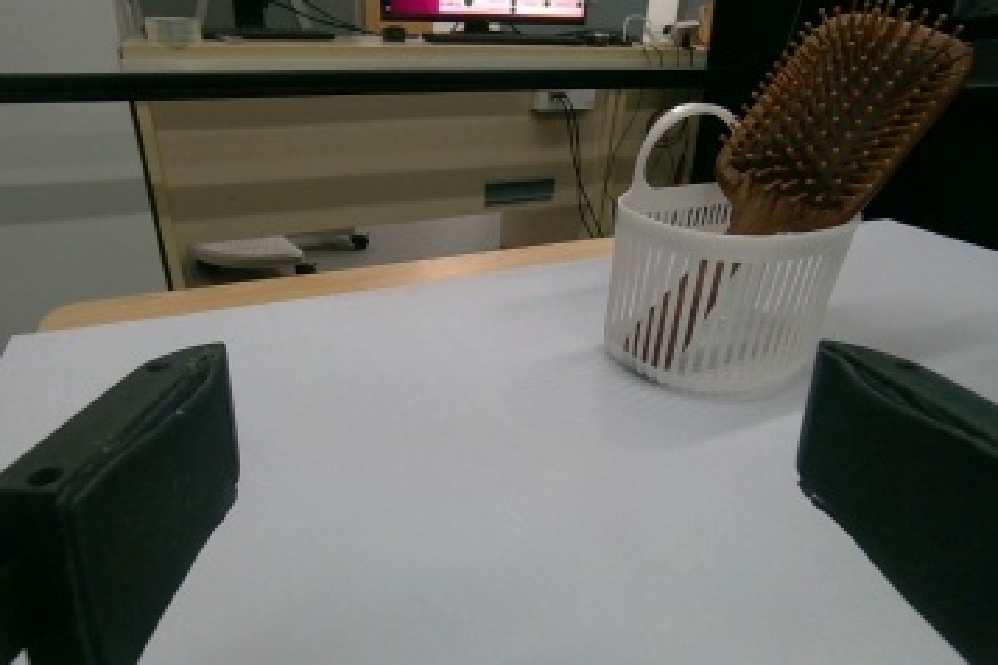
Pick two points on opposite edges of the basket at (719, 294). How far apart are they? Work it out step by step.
Physical span ≈ 12.1 cm
Opposite edges: (617, 221), (830, 291)
Span in the image = √((830 - 617)² + (291 - 221)²) = 224 px
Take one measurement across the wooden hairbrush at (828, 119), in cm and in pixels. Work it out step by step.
Physical span ≈ 8.1 cm
Opposite edges: (771, 74), (892, 169)
Span in the image = √((892 - 771)² + (169 - 74)²) = 154 px
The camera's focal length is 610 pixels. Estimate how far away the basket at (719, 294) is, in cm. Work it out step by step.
Distance from the camera = focal length × physical span / span in the image = 610 × 12.1 / 224 = 33.0 cm
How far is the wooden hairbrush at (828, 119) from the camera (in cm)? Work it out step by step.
Distance from the camera = focal length × physical span / span in the image = 610 × 8.1 / 154 = 32.1 cm
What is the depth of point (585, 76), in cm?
122.4
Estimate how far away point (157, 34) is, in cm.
117.4
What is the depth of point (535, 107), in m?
1.543
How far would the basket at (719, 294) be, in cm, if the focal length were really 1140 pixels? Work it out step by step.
Distance from the camera = focal length × physical span / span in the image = 1140 × 12.1 / 224 = 61.6 cm
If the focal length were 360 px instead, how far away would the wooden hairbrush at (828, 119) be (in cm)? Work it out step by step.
Distance from the camera = focal length × physical span / span in the image = 360 × 8.1 / 154 = 18.9 cm
